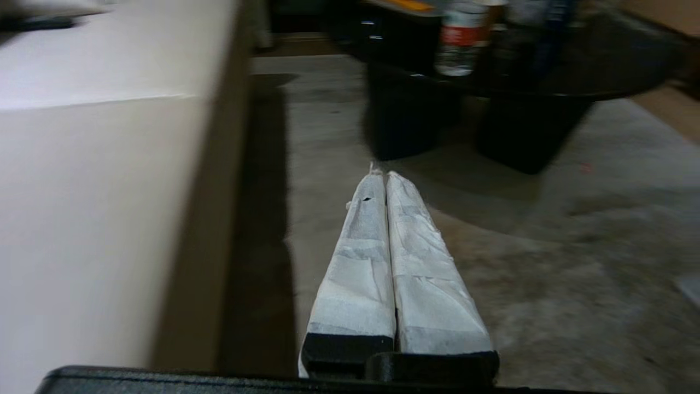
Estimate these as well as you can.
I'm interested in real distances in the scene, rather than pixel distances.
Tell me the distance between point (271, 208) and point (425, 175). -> 50.7 cm
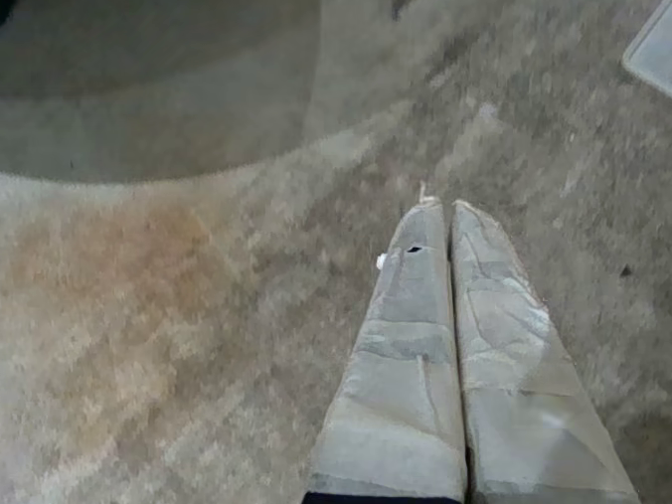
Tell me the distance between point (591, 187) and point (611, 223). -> 4.6 cm
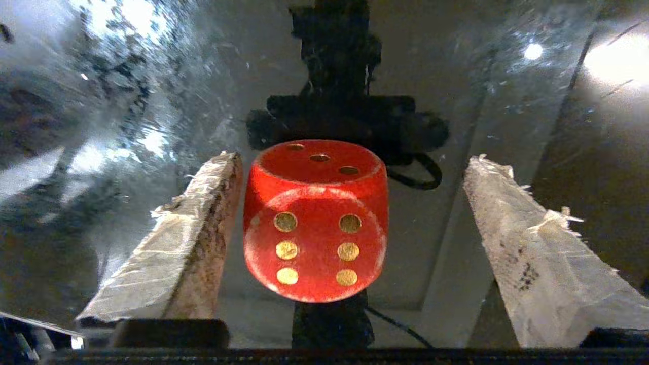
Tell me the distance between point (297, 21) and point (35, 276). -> 20.0 cm
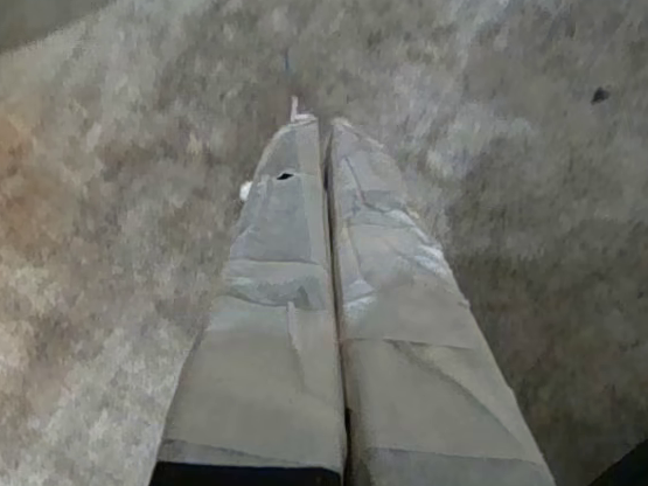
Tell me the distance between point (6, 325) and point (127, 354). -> 9.9 cm
